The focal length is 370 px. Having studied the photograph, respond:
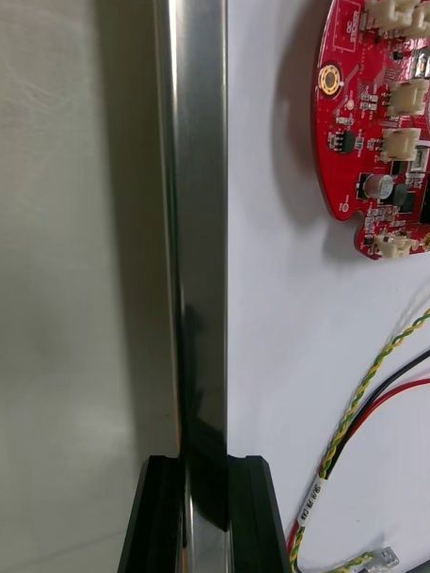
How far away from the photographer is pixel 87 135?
0.09 meters

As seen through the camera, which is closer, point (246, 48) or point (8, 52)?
point (8, 52)

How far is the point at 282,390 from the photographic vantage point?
0.14 metres

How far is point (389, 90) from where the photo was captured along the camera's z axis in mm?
113

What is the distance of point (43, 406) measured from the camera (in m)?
0.10

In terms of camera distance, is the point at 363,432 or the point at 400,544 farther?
the point at 400,544

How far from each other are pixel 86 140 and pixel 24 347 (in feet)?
0.18

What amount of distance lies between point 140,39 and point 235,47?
0.081 ft

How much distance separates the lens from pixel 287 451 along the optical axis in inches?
5.99

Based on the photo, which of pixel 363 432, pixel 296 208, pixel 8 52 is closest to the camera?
pixel 8 52

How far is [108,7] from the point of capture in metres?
0.08

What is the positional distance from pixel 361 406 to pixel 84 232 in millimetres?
136

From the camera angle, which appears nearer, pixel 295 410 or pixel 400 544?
pixel 295 410

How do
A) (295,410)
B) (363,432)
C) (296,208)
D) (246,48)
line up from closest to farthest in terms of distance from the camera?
1. (246,48)
2. (296,208)
3. (295,410)
4. (363,432)

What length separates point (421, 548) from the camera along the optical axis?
0.23 meters

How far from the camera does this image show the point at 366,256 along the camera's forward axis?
0.13 m

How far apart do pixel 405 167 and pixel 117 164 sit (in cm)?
9.4

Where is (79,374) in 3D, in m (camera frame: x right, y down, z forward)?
(-0.038, 0.025, 0.104)

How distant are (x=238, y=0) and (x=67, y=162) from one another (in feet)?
0.19

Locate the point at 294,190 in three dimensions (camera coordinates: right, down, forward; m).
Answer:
(0.025, -0.030, 0.115)

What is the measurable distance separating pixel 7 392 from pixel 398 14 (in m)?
0.15

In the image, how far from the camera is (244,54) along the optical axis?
96 mm

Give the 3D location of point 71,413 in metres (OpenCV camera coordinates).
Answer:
(-0.042, 0.037, 0.107)
